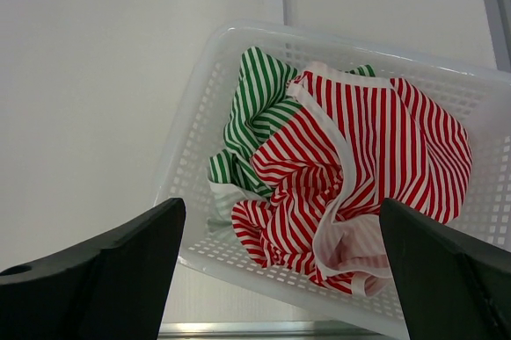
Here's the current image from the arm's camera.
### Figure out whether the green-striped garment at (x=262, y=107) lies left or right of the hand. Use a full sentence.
With respect to the fingers, the green-striped garment at (x=262, y=107) is located on the left.

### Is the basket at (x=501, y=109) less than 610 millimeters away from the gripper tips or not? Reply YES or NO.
YES

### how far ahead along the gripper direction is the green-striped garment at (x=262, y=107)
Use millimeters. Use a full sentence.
In the pointing direction, the distance still to close between the jaws and the green-striped garment at (x=262, y=107) is 206 millimeters.

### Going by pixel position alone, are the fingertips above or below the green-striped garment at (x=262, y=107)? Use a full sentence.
The fingertips appear below the green-striped garment at (x=262, y=107) in the image.

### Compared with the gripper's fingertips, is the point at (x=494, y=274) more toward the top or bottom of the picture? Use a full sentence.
The point at (x=494, y=274) is nearer the bottom of the picture than the gripper's fingertips.

